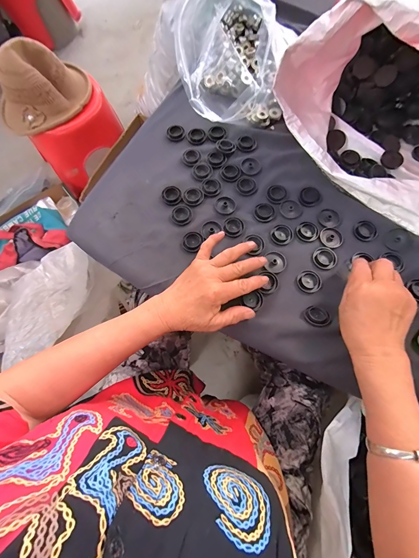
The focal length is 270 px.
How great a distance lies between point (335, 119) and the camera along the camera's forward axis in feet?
1.53

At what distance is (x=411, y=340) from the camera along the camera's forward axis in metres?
0.37

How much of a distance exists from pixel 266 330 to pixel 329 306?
95 millimetres

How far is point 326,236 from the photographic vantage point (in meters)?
0.42

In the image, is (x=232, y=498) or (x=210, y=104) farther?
(x=210, y=104)

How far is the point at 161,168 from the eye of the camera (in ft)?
1.52

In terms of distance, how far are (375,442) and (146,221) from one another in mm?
406

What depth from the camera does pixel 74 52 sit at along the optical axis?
1.30 m

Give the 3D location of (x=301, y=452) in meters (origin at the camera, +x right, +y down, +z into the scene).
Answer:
(0.136, 0.256, 0.401)

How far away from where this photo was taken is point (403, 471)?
0.836 feet

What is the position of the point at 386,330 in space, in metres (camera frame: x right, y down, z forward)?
(0.195, 0.056, 0.299)

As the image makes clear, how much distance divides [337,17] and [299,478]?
23.55 inches

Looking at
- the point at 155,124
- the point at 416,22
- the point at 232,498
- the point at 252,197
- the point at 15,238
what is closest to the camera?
the point at 232,498

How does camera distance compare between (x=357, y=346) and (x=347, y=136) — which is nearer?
(x=357, y=346)

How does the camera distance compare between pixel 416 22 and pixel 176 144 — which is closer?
pixel 416 22

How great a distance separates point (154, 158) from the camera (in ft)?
1.55

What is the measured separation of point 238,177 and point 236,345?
0.55 m

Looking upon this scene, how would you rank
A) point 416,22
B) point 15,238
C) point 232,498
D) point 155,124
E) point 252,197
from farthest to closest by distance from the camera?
point 15,238 → point 155,124 → point 252,197 → point 416,22 → point 232,498

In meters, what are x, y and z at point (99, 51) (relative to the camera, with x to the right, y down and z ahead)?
(-0.541, -1.122, 1.337)

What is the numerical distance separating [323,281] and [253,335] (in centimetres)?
13.3

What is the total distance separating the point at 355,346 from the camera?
309 mm

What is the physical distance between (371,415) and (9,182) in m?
1.39

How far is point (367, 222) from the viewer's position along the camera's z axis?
1.369ft
